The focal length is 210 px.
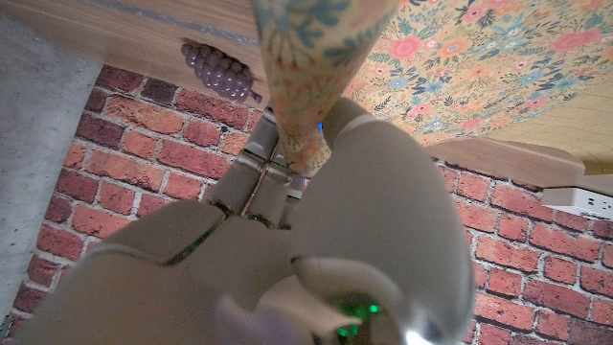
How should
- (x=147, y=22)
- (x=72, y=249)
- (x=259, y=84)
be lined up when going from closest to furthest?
(x=147, y=22) → (x=259, y=84) → (x=72, y=249)

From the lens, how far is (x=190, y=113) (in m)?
0.566

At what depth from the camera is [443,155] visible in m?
0.548

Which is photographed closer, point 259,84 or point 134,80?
point 259,84

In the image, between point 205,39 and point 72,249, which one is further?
point 72,249

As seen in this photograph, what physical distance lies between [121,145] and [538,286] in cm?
115.6

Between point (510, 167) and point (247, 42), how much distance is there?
0.621m

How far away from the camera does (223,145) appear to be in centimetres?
56.4

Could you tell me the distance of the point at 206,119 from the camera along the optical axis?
567 mm

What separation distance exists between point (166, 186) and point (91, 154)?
20.5 cm

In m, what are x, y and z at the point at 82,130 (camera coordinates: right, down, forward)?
(-0.588, -0.117, 0.550)

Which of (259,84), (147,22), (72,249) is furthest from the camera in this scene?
(72,249)

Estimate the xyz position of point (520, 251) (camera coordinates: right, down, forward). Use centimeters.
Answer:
(56.9, 17.9, 57.7)

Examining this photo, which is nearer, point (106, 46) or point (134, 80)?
point (106, 46)

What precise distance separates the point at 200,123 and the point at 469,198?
0.748 metres

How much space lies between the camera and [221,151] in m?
0.563

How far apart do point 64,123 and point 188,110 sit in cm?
32.2

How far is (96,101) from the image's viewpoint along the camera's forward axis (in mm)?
558

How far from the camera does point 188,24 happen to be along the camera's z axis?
0.315 metres

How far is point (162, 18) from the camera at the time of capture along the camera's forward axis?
0.318 meters

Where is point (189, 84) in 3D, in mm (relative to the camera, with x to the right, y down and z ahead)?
(-311, -225, 545)

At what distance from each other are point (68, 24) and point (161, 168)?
29.7 centimetres

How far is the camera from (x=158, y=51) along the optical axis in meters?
0.416
